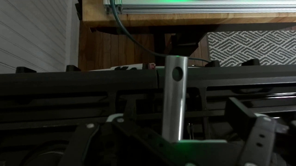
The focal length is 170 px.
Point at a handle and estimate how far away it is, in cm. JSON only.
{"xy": [174, 104], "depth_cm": 17.0}
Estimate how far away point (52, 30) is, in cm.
94.2
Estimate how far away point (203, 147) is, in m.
0.092
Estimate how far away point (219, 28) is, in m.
0.471
